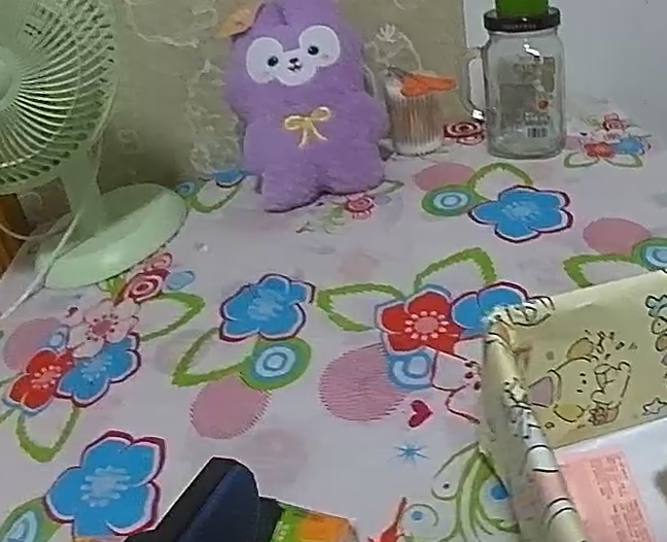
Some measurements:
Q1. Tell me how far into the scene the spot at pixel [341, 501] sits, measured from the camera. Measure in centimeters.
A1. Roughly 30.7 centimeters

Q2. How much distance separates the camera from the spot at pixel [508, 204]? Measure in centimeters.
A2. Roughly 51.7 centimeters

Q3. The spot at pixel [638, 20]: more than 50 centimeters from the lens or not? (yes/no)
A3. Yes

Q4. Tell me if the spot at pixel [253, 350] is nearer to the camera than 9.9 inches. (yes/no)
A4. No

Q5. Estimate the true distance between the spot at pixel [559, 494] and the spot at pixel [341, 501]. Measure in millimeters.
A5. Roughly 160 millimeters

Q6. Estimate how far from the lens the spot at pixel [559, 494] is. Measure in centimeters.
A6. Roughly 16.9 centimeters

